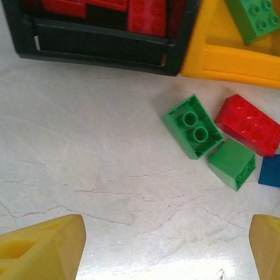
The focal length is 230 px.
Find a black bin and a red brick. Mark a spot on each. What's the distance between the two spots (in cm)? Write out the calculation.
Black bin: at (99, 43), depth ≈ 16.2 cm
Red brick: at (250, 124), depth ≈ 21.1 cm
Offset across the image ≈ 13.6 cm
Depth offset = 21.1 - 16.2 = 4.9 cm
Straight-line distance = sqrt(offset across the image^2 + depth offset^2) = sqrt(13.6^2 + 4.9^2) = 14.5 cm
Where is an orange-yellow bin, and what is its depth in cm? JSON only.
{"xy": [262, 61], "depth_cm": 19.1}
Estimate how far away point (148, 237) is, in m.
0.203
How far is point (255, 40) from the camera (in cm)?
22.6
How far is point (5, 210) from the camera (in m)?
0.176
